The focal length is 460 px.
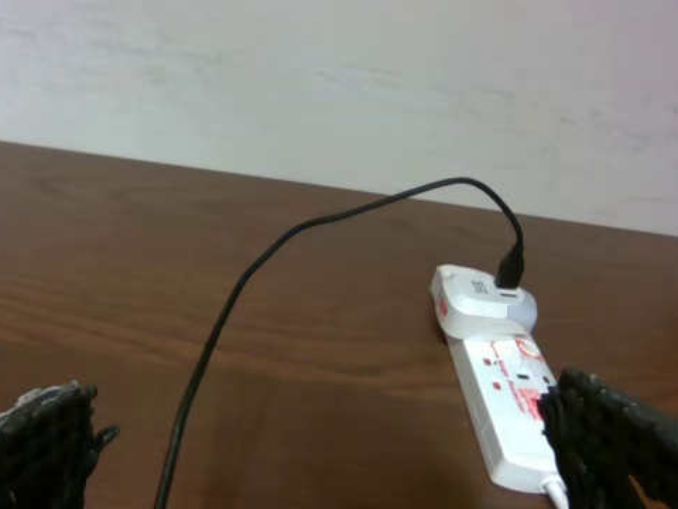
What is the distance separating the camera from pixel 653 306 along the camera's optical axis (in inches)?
19.22

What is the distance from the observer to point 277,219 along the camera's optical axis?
517 millimetres

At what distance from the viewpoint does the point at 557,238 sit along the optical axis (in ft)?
1.94

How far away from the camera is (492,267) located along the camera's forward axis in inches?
19.71

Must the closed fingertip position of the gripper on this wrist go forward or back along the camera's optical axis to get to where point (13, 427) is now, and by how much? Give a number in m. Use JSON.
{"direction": "back", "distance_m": 0.023}

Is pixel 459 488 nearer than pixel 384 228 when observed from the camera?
Yes

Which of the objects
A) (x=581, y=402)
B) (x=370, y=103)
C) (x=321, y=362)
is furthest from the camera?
(x=370, y=103)

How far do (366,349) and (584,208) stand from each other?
1.462 ft

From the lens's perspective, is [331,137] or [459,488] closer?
[459,488]

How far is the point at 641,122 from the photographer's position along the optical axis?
1.920 ft

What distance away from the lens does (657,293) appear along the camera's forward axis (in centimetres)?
51.3

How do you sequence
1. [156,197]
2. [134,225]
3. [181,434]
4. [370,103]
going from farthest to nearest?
[370,103]
[156,197]
[134,225]
[181,434]

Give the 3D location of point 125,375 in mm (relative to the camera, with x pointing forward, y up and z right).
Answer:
(298, -81, -144)

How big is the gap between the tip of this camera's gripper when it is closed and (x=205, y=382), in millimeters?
232

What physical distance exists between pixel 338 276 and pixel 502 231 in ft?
0.82

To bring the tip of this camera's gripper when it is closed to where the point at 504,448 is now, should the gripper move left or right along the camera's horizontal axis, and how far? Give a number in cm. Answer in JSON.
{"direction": "right", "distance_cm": 10.4}

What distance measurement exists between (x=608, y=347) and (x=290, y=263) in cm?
29.3

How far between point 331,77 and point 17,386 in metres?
0.45

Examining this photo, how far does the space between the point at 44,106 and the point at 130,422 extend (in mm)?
489

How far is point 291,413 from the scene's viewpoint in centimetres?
29.6

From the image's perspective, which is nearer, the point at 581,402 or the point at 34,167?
the point at 581,402

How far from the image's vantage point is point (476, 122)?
58.4 cm

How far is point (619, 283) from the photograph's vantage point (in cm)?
51.8

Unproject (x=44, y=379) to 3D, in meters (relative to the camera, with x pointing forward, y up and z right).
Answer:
(0.284, -0.081, -0.191)

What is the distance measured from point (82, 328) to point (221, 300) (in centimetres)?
10.7

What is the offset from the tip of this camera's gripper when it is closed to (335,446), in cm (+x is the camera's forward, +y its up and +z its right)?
(18.6, -8.3, 0.4)

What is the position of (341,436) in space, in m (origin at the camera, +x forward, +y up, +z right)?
(0.288, -0.114, 0.001)
